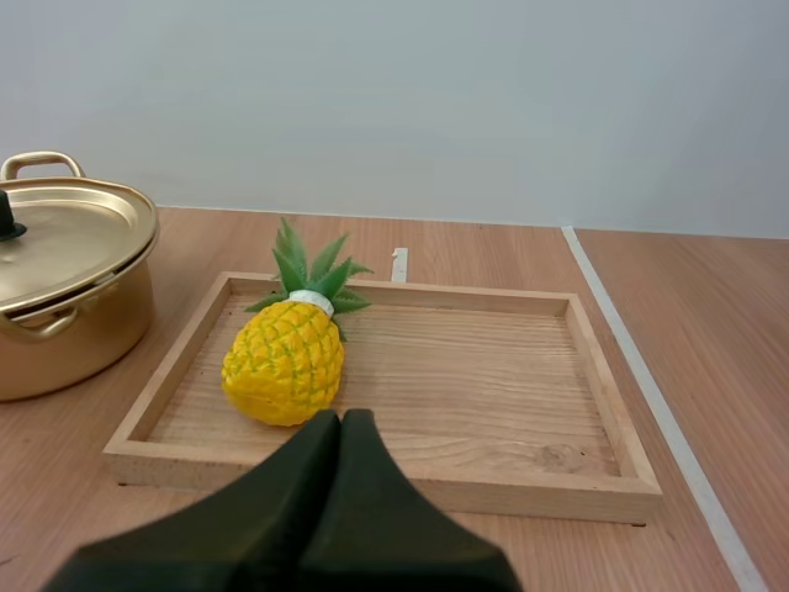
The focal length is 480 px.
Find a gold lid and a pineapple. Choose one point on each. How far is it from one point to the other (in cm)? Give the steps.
Gold lid: at (89, 227), depth ≈ 30.2 cm
Pineapple: at (284, 363), depth ≈ 22.7 cm
Gap across the image ≈ 16.1 cm
Depth gap = 30.2 − 22.7 = 7.5 cm
Distance = √(gap across the image² + depth gap²) = √(16.1² + 7.5²) = 17.8 cm
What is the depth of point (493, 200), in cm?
46.9
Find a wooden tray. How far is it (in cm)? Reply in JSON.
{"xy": [488, 387], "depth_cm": 29.1}
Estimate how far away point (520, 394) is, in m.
0.288
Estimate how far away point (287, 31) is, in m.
0.391
